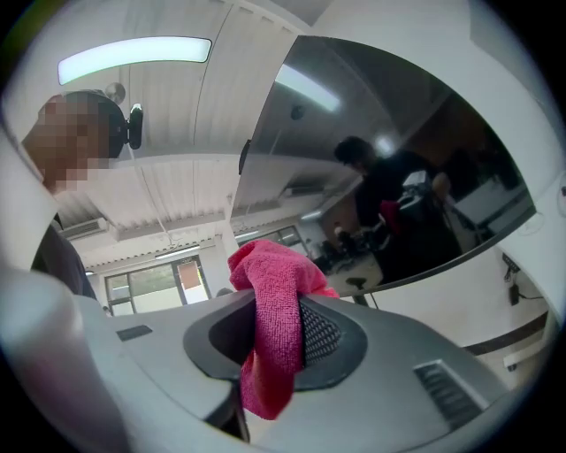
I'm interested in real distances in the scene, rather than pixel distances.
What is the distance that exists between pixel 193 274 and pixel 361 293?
13.915ft

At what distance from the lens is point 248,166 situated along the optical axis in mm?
618

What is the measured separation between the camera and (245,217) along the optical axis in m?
0.78

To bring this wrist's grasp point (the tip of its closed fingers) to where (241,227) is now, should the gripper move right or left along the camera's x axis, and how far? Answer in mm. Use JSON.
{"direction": "left", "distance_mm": 246}

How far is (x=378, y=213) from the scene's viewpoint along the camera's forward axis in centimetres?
22.4

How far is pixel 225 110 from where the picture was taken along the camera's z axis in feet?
4.20

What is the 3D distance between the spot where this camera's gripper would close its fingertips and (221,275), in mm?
4103

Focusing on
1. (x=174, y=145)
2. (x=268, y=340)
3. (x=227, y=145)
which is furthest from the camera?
(x=227, y=145)

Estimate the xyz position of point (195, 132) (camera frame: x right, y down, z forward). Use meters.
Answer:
(-1.082, -1.176, 1.332)

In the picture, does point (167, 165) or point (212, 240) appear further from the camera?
point (212, 240)

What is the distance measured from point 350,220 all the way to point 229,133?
198.9 centimetres

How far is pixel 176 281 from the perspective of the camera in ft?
9.94

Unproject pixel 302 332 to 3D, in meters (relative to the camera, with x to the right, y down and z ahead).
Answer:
(0.016, 0.077, 0.080)

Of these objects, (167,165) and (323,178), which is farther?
(167,165)

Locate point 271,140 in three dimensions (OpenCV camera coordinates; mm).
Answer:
(-29, -302, 432)

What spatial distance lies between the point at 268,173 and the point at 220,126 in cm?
160.8

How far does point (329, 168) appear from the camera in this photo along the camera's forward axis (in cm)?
29.0

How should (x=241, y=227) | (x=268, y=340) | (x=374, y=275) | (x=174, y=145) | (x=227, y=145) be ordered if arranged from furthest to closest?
1. (x=227, y=145)
2. (x=174, y=145)
3. (x=241, y=227)
4. (x=374, y=275)
5. (x=268, y=340)

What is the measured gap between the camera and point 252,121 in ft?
5.12

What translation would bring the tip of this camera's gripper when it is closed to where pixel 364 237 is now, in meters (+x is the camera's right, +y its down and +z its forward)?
(0.188, -0.025, 0.150)

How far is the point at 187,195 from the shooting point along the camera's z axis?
83.21 inches

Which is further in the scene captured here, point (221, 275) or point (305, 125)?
point (221, 275)

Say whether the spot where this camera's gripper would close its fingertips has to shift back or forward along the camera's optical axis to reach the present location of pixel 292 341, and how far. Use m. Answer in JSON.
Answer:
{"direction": "back", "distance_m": 0.032}

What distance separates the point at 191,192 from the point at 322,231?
2.53 m

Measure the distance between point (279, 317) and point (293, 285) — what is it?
2.5 cm

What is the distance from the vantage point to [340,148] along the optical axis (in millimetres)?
252

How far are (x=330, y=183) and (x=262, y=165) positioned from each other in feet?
1.07
